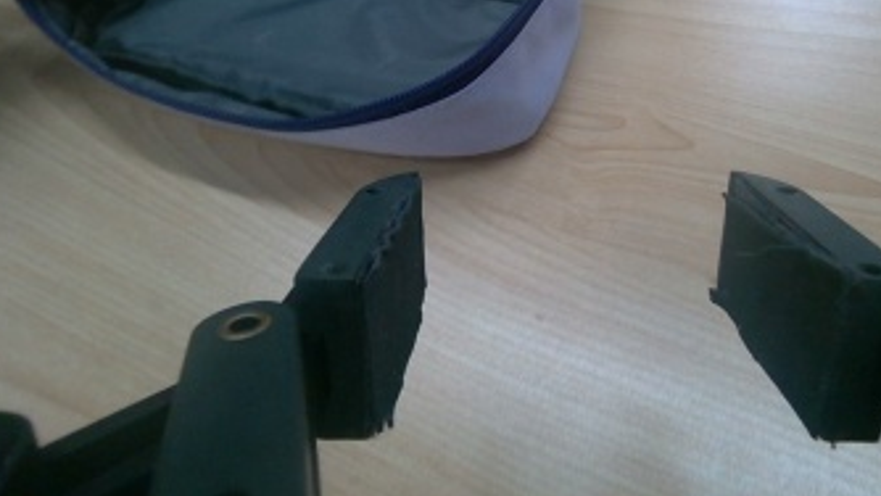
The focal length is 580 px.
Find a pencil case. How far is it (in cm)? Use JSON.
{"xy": [352, 19], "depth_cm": 24.6}
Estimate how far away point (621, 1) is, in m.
0.25
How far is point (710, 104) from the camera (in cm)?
21.6
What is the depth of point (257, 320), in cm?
6.8
